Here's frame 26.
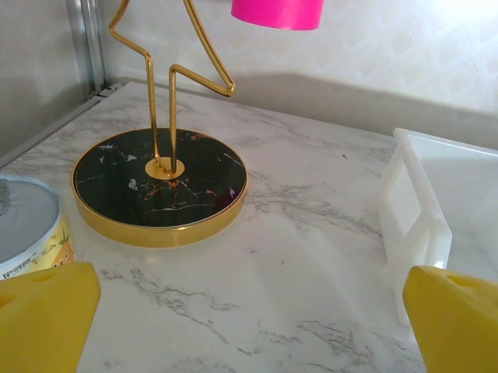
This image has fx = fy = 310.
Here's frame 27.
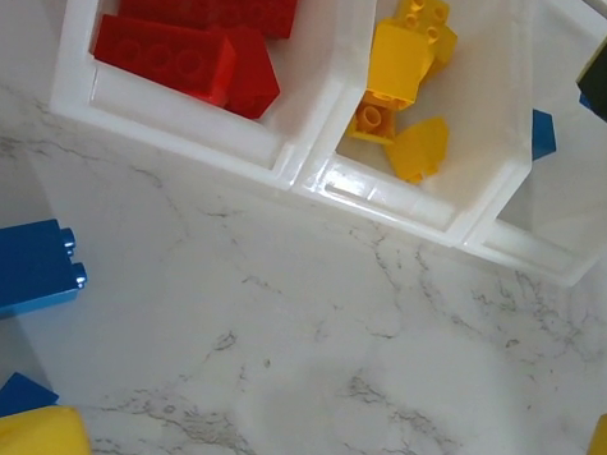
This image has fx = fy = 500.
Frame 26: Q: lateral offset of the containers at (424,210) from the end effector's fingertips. 112 millimetres right
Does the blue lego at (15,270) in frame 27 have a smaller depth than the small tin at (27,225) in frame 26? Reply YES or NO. NO
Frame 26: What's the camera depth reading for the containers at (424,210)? around 197 millimetres
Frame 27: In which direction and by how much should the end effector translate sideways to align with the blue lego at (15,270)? 130 millimetres left
